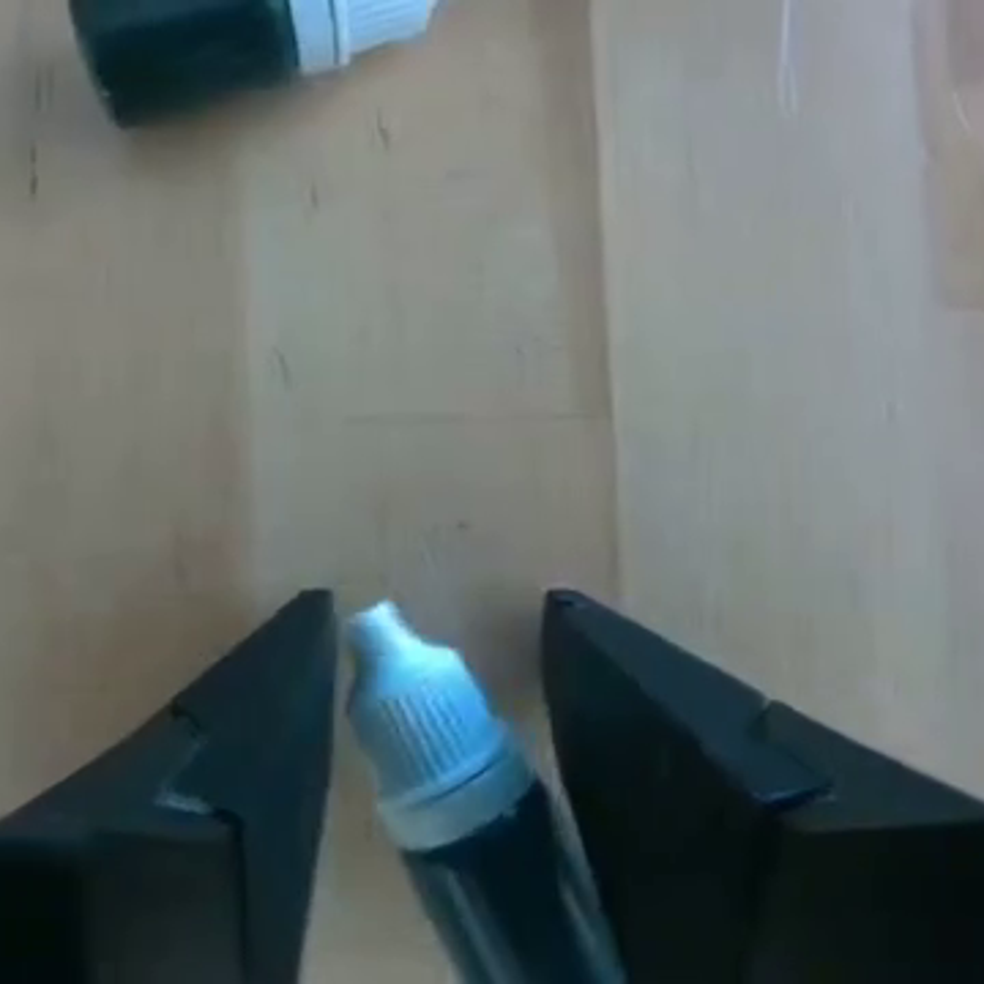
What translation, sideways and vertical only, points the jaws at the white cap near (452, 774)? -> Left 0.003 meters, then down 0.002 meters
